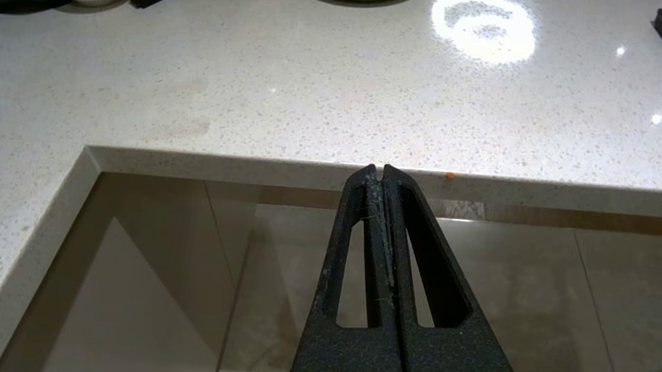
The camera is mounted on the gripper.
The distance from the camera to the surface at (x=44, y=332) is 429 mm.
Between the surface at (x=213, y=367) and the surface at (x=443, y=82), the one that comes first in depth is the surface at (x=443, y=82).
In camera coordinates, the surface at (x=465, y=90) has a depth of 519 mm.
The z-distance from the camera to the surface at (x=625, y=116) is 498 mm.
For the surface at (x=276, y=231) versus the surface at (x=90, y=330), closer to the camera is the surface at (x=90, y=330).
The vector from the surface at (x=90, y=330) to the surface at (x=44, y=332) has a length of 81 mm.
